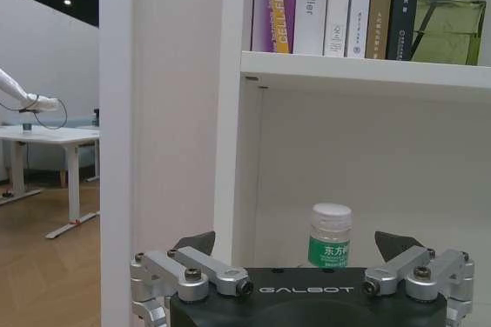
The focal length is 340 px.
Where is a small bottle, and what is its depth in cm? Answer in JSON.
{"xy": [332, 219], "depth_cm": 32.8}
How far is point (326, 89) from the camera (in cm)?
43.8
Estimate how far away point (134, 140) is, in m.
0.555
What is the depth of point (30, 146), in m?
3.644
